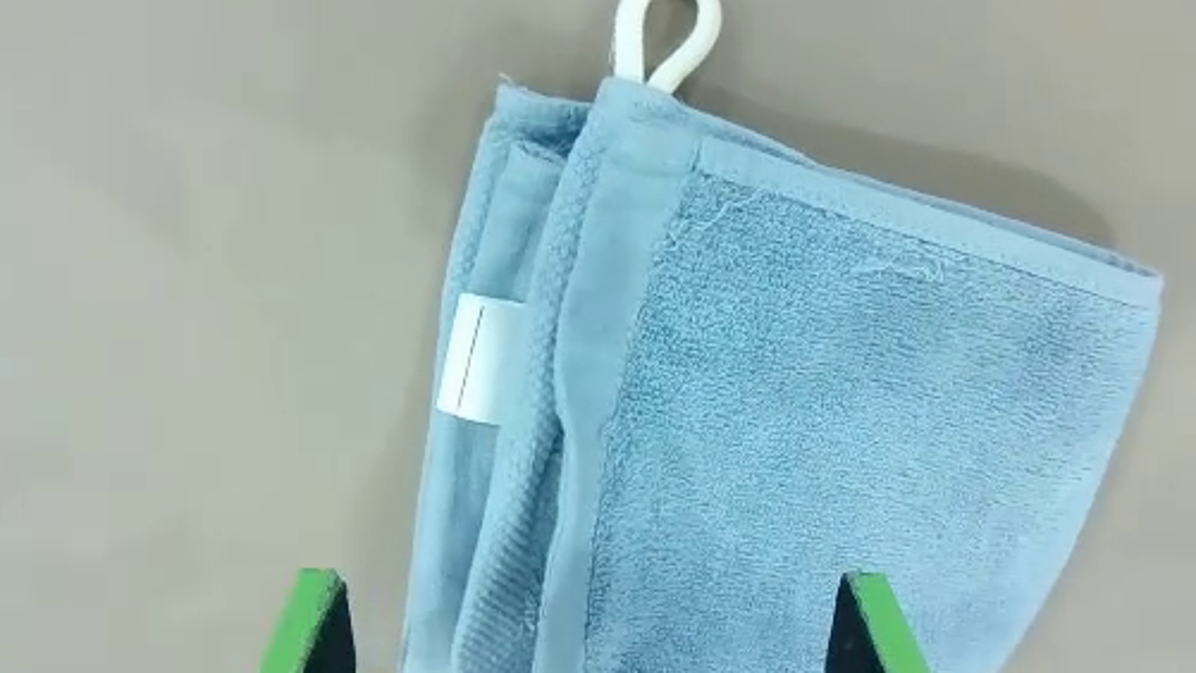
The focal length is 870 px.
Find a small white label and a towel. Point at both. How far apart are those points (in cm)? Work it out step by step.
Small white label: at (485, 349), depth ≈ 20.5 cm
Towel: at (798, 373), depth ≈ 20.4 cm
Gap across the image ≈ 7.5 cm
Depth gap = 20.5 − 20.4 = 0.1 cm
Total distance = √(gap across the image² + depth gap²) = √(7.5² + 0.1²) = 7.5 cm
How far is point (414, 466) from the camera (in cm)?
22.8
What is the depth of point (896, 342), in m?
0.199
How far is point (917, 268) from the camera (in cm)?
18.9
